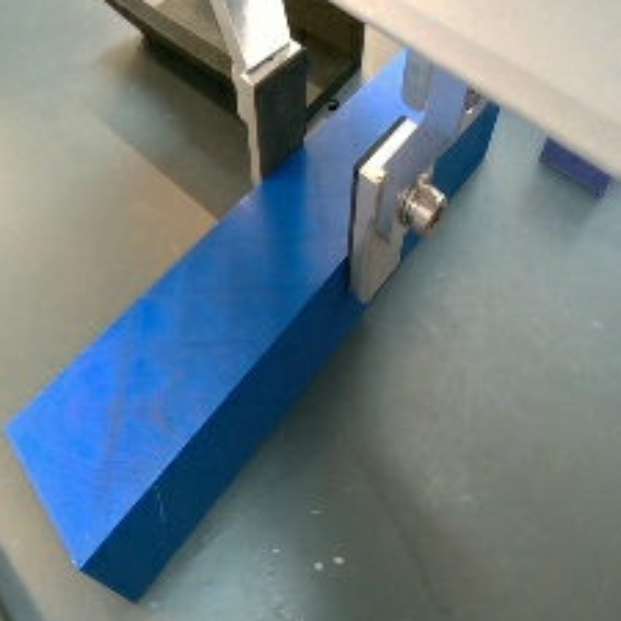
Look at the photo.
I'd like to know which is nearer the camera: point (x=426, y=594) or point (x=12, y=274). Point (x=426, y=594)
Point (x=536, y=528) — depth? 13.1 cm
Quick one: depth of point (x=586, y=523)? 13.1 cm
Looking at this photo, is point (x=451, y=122) or point (x=539, y=478) farther from where the picture was taken? Point (x=539, y=478)
Is point (x=553, y=553) less than 20 cm out from the lens? Yes
Distance, point (x=539, y=478) to point (x=586, y=523)? 1.5 cm
